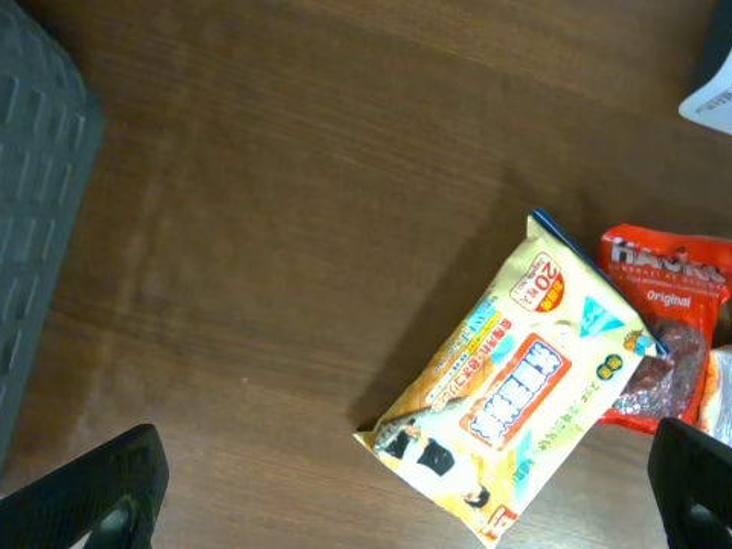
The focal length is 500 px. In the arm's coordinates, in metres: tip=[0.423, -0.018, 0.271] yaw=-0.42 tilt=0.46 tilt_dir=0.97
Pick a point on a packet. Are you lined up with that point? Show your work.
Packet: at (482, 427)
Spot straight below the gripper: (376, 317)
Error right in the image ≈ 0.073 m
Error up in the image ≈ -0.073 m
Image right, in the arm's axes = (cos(yaw), sin(yaw)) = (cos(-0.42), sin(-0.42)) = (0.913, -0.408)
Image up, in the arm's axes = (-sin(yaw), cos(yaw)) = (0.408, 0.913)
Move = error right × image right + error up × image up = 0.073 × (0.913, -0.408) + (-0.073) × (0.408, 0.913) = (0.037, -0.096) m
Target = tip + move = (0.423, -0.018) + (0.037, -0.096) = (0.460, -0.114) m
Distance to move = √(0.037² + (-0.096)²) = 0.103 m
Lined up (within 0.02 m)? 0.103 ≥ 0.02, so no
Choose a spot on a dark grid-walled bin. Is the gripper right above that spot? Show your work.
Dark grid-walled bin: at (11, 119)
Spot straight below the gripper: (376, 317)
Error right in the image ≈ -0.181 m
Error up in the image ≈ 0.108 m
Image right, in the arm's axes = (cos(yaw), sin(yaw)) = (cos(-0.42), sin(-0.42)) = (0.913, -0.408)
Image up, in the arm's axes = (-sin(yaw), cos(yaw)) = (0.408, 0.913)
Move = error right × image right + error up × image up = -0.181 × (0.913, -0.408) + 0.108 × (0.408, 0.913) = (-0.121, 0.172) m
Target = tip + move = (0.423, -0.018) + (-0.121, 0.172) = (0.302, 0.154) m
Distance to move = √((-0.121)² + 0.172²) = 0.210 m
Lined up (within 0.02 m)? 0.210 ≥ 0.02, so no
